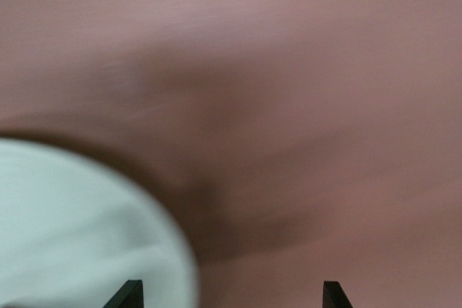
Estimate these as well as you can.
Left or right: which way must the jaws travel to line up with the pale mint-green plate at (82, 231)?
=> Left.
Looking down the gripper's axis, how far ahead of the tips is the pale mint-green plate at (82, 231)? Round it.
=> 0.02 metres.
